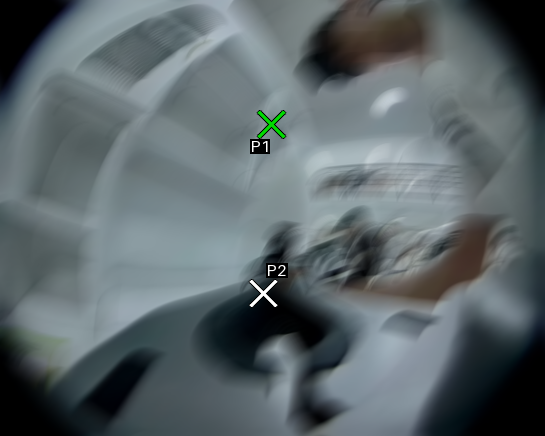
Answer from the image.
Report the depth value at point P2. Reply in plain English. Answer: It's 89 millimetres away.
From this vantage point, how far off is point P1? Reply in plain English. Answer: I'd estimate 876 millimetres.
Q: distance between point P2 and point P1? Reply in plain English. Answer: ~1101 millimetres
